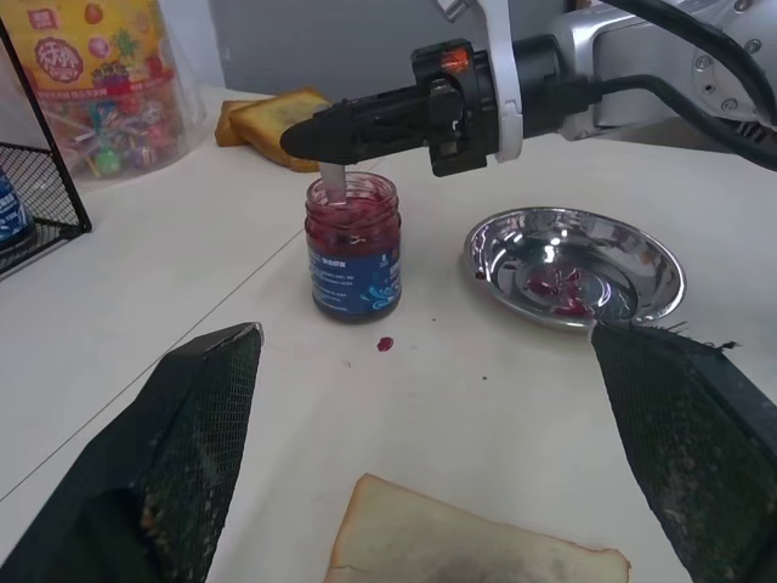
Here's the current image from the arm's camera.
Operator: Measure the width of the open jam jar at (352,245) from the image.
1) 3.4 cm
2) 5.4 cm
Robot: 2) 5.4 cm
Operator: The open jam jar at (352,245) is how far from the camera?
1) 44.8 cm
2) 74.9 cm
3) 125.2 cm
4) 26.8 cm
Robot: 4) 26.8 cm
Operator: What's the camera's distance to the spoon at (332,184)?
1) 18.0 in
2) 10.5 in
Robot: 2) 10.5 in
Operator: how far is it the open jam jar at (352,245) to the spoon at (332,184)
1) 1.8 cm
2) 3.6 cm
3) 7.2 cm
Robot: 2) 3.6 cm
